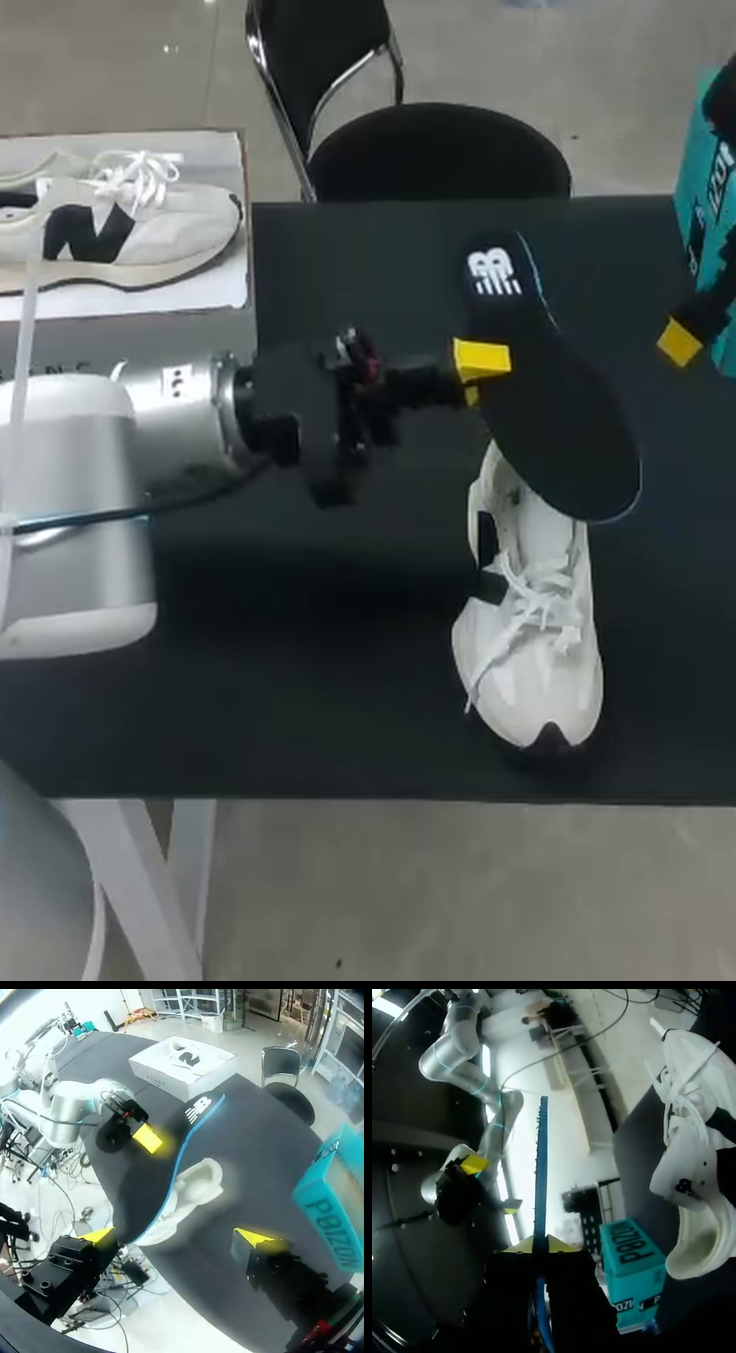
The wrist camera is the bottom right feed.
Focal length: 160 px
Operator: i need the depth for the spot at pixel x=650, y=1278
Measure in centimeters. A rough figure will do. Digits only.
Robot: 30
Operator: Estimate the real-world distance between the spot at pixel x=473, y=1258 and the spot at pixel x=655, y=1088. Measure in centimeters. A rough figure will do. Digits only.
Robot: 350
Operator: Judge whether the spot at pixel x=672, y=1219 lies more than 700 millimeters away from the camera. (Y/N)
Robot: N
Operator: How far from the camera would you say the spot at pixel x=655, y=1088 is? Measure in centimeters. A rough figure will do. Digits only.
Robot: 12
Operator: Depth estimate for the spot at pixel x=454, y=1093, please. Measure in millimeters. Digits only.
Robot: 2922
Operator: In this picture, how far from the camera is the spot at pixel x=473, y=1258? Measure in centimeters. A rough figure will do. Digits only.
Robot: 257
